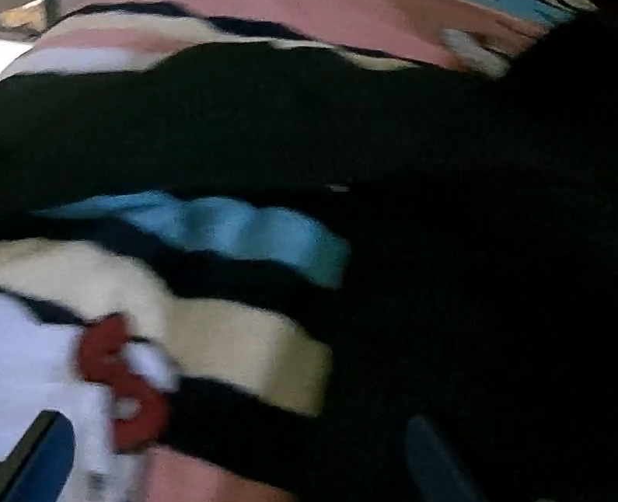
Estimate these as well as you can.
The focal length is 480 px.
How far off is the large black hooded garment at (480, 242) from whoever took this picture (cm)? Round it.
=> 30 cm
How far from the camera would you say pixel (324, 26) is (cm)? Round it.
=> 53 cm
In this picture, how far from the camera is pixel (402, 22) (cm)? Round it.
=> 64 cm
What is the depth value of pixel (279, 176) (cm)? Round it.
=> 31 cm
